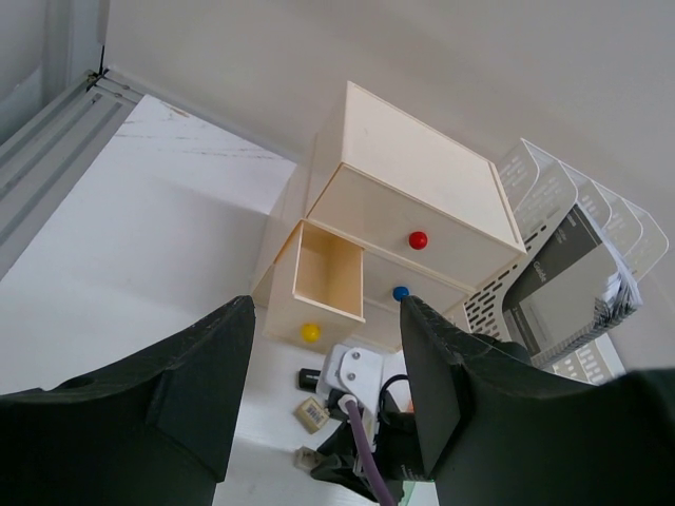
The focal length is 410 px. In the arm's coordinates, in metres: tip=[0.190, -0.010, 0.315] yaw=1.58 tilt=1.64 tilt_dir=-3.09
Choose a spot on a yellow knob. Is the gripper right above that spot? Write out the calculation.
Yellow knob: at (310, 331)
Spot straight below the gripper: (158, 499)
Gap right in the picture: about 0.080 m
Gap up in the picture: about 0.124 m
Picture right, in the arm's axes = (cos(yaw), sin(yaw)) = (cos(1.58), sin(1.58)) = (-0.009, 1.000)
Picture up, in the arm's axes = (-sin(yaw), cos(yaw)) = (-1.000, -0.009)
Move = gap right * picture right + gap up * picture up = 0.080 * (-0.009, 1.000) + 0.124 * (-1.000, -0.009) = (-0.125, 0.079) m
Target = tip + move = (0.190, -0.010) + (-0.125, 0.079) = (0.065, 0.069) m
Length of the move = sqrt((-0.125)^2 + 0.079^2) = 0.148 m
Lined up (within 0.02 m)? 0.148 >= 0.02, so no
